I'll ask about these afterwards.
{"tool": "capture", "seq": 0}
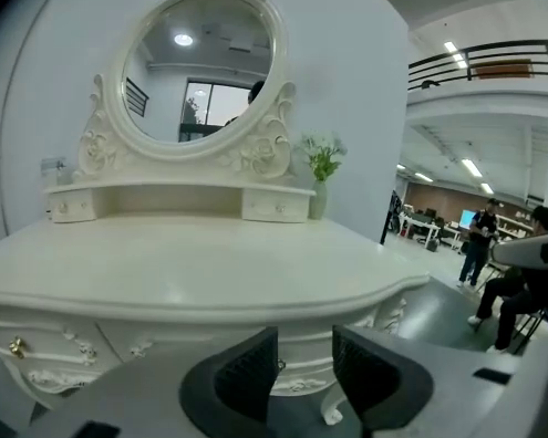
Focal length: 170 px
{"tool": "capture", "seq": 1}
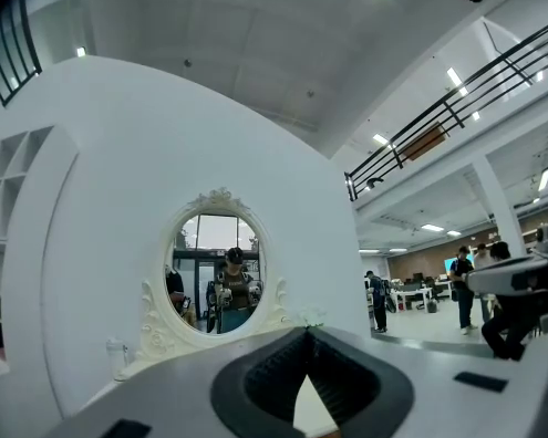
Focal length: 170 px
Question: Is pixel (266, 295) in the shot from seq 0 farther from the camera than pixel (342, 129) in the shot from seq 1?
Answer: no

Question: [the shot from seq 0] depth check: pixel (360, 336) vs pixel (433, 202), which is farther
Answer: pixel (433, 202)

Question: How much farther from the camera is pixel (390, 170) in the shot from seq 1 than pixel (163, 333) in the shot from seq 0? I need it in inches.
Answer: 105.4

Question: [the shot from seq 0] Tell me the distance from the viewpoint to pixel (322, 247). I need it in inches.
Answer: 11.5

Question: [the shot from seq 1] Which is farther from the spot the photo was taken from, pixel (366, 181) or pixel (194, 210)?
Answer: pixel (366, 181)

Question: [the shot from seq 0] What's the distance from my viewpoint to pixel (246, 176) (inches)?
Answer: 19.2

